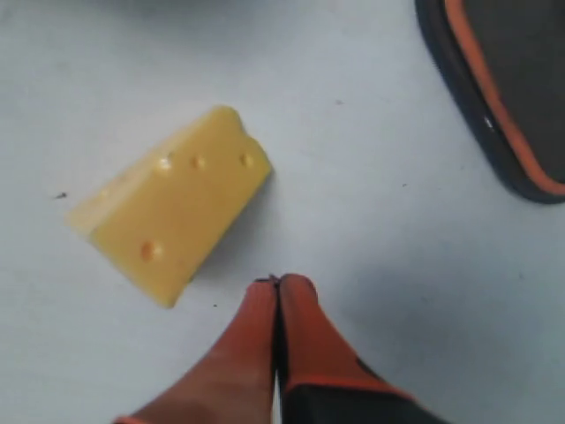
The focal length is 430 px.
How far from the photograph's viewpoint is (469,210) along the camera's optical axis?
0.671 ft

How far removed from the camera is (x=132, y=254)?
0.108 meters

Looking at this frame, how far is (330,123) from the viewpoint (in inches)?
6.75

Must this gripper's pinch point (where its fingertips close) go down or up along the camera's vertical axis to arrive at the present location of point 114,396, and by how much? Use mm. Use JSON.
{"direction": "down", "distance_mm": 48}

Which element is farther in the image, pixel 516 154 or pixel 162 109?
pixel 516 154

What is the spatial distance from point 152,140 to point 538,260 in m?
0.199

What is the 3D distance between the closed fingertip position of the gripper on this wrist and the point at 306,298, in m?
0.021

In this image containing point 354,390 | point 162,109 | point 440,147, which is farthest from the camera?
point 440,147

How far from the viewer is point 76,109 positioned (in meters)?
0.144

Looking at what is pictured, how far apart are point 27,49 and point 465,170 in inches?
6.95

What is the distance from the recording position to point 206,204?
0.124 meters

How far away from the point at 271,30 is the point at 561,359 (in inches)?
9.59

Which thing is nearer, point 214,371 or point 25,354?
point 214,371

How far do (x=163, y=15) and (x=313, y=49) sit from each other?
54 mm

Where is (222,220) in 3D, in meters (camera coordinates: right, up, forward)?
(-0.017, -0.008, 0.128)

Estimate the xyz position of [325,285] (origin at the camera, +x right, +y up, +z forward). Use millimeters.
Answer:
(19, -41, 191)

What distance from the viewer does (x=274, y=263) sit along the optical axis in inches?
7.09

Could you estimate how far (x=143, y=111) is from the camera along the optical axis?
0.492 ft

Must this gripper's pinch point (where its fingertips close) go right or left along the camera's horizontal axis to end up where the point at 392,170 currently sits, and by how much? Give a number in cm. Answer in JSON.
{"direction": "right", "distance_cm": 4.8}

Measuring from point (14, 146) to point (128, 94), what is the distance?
0.039m

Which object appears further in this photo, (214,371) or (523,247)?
(523,247)

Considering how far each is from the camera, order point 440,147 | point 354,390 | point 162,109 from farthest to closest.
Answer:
point 440,147 > point 162,109 > point 354,390

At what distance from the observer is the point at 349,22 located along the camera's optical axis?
0.163 metres

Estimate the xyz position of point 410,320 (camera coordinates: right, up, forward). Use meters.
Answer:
(0.062, -0.061, 0.210)

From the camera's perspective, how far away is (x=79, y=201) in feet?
0.494

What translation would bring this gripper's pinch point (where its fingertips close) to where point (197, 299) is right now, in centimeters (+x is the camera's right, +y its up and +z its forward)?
(-3.3, -1.1, 5.4)
